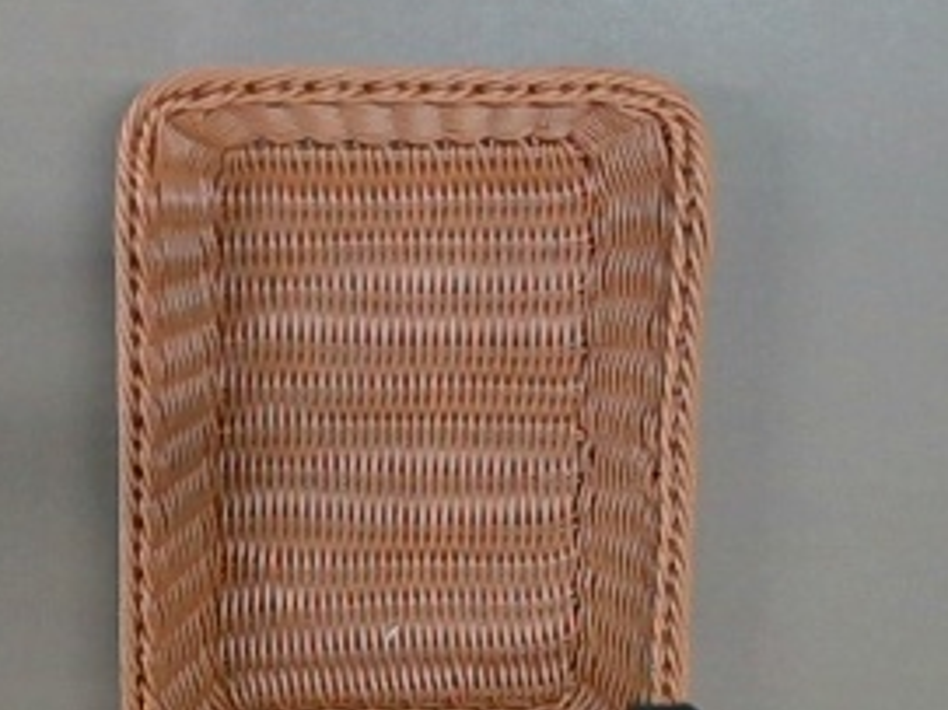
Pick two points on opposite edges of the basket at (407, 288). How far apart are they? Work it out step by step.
Actual size ≈ 23.9 cm
Edges: (124, 456), (690, 456)
Size in the image = 690 - 124 = 566 px
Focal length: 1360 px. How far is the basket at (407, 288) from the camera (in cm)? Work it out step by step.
Distance from the camera = focal length · actual size / size in the image = 1360 · 23.9 / 566 = 57.4 cm
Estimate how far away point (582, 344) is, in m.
0.614
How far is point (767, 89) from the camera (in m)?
0.602
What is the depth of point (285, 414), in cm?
62.4
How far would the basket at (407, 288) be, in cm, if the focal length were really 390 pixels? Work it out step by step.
Distance from the camera = focal length · actual size / size in the image = 390 · 23.9 / 566 = 16.5 cm
